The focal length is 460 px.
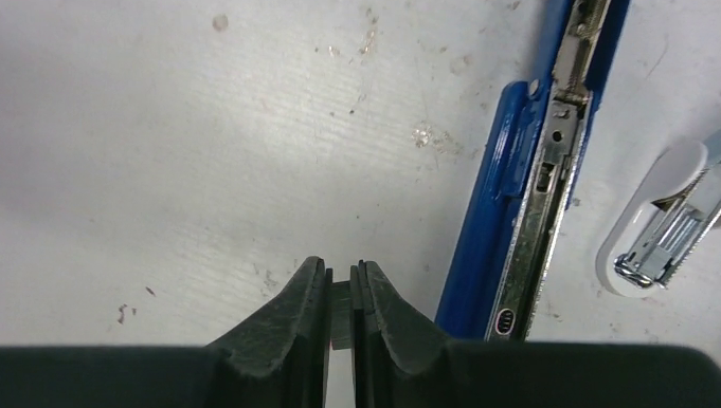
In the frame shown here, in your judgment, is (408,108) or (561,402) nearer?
(561,402)

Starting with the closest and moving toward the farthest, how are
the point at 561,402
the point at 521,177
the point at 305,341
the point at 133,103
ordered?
1. the point at 561,402
2. the point at 305,341
3. the point at 521,177
4. the point at 133,103

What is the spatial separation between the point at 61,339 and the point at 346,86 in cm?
16.6

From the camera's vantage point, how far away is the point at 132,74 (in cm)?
18.8

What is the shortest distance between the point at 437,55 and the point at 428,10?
0.019 meters

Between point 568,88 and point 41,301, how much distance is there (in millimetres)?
232

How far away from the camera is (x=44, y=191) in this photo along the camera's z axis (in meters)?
0.191

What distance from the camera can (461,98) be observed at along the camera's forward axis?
0.634ft

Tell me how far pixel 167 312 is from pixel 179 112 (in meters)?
0.086

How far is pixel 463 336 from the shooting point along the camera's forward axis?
189mm

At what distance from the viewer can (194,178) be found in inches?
7.57

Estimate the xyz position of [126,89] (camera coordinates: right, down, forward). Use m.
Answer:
(-0.097, -0.048, 0.189)

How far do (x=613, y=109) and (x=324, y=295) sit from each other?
151mm

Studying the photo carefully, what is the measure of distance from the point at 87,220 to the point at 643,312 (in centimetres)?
24.5

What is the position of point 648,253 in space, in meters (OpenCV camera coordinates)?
(0.114, 0.020, 0.184)

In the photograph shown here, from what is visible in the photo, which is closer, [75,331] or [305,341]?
[305,341]

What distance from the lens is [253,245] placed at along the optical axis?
195mm

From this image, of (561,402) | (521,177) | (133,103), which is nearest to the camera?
(561,402)

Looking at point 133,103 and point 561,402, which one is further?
point 133,103

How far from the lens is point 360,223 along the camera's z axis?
0.196 metres

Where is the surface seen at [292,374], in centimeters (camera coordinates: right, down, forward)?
(-1.0, 2.5, 6.6)

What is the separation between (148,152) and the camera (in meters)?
0.191

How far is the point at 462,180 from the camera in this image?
0.643 ft
